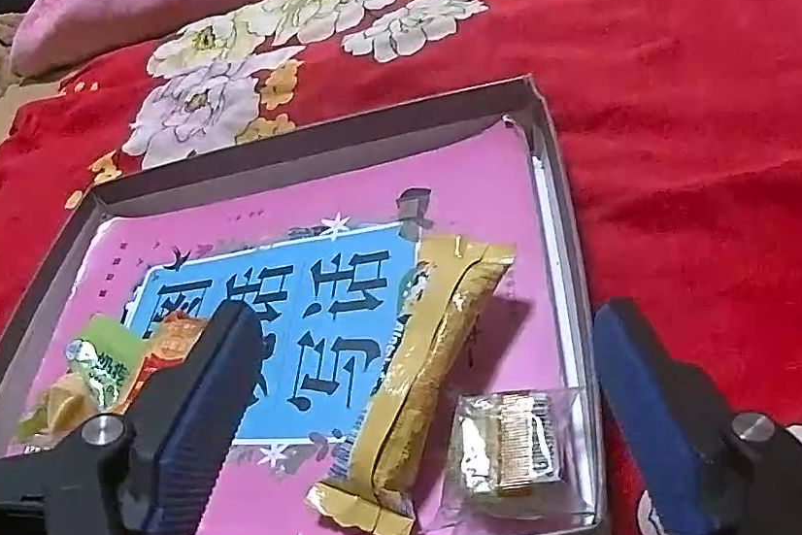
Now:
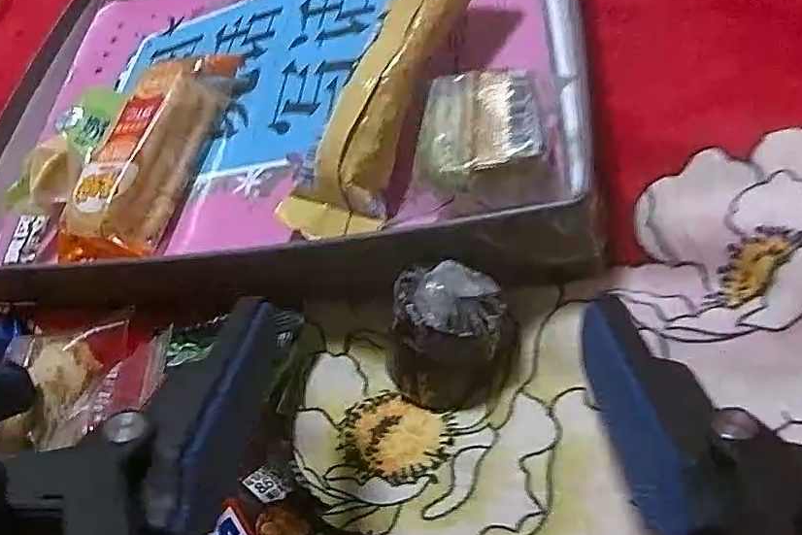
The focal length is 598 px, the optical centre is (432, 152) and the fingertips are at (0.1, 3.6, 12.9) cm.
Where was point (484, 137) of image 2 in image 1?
[508, 461]
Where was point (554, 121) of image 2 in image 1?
[565, 428]
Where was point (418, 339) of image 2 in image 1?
out of view
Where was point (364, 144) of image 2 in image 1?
[395, 453]
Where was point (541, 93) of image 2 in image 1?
[556, 412]
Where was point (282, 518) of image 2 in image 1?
out of view
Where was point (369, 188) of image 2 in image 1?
[399, 490]
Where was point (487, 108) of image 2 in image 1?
[510, 432]
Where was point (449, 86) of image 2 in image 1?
[474, 410]
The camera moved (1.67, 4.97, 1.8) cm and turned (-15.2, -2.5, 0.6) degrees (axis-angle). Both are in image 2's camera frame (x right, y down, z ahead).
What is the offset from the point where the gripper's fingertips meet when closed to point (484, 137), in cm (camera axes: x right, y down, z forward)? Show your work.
In image 1: (508, 461)
Lens distortion: too large to triangulate
Depth ~ 15.5 cm
Right of the camera = (x - centre x) * depth / focal length = (484 - 432) * 15.5 / 598 = 1.3 cm
Down from the camera = (y - centre y) * depth / focal length = (137 - 152) * 15.5 / 598 = -0.4 cm
From the fingertips = (right, down, depth) - fingertips = (1.3, -0.4, 15.5) - (0.1, 3.6, 12.9) = (1.2, -4.0, 2.6) cm
Between the fingers? no
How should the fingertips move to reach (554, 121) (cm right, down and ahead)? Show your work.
In image 1: (565, 428)
Lens distortion: too large to triangulate
Depth ~ 16.5 cm
Right of the camera = (x - centre x) * depth / focal length = (554 - 432) * 16.5 / 598 = 3.4 cm
Down from the camera = (y - centre y) * depth / focal length = (121 - 152) * 16.5 / 598 = -0.9 cm
From the fingertips = (right, down, depth) - fingertips = (3.4, -0.9, 16.5) - (0.1, 3.6, 12.9) = (3.3, -4.5, 3.6) cm
Between the fingers? no
